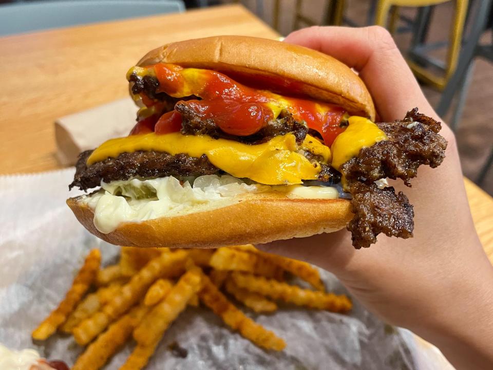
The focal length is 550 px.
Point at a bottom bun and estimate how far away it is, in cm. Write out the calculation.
Location: (227, 224)
Opposite edges: (89, 230), (352, 216)
Size in the image = √((352 − 89)² + (230 − 216)²) = 263 px
Physical size ≈ 9.8 cm
Distance from the camera = focal length × physical size / size in the image = 550 × 9.8 / 263 = 20.5 cm
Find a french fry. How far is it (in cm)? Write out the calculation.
Location: (291, 293)
Opposite edges: (231, 276), (351, 307)
Size in the image = √((351 − 231)² + (307 − 276)²) = 124 px
Physical size ≈ 6.1 cm
Distance from the camera = focal length × physical size / size in the image = 550 × 6.1 / 124 = 27.1 cm
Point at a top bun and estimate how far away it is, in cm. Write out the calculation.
Location: (272, 67)
Opposite edges: (151, 50), (367, 89)
Size in the image = √((367 − 151)² + (89 − 50)²) = 219 px
Physical size ≈ 8.6 cm
Distance from the camera = focal length × physical size / size in the image = 550 × 8.6 / 219 = 21.6 cm
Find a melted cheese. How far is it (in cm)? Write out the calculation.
Location: (231, 155)
Opposite edges: (101, 145), (327, 161)
Size in the image = √((327 − 101)² + (161 − 145)²) = 227 px
Physical size ≈ 8.6 cm
Distance from the camera = focal length × physical size / size in the image = 550 × 8.6 / 227 = 20.8 cm
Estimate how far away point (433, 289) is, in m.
0.241
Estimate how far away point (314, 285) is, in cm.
28.4
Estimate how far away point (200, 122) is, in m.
0.210
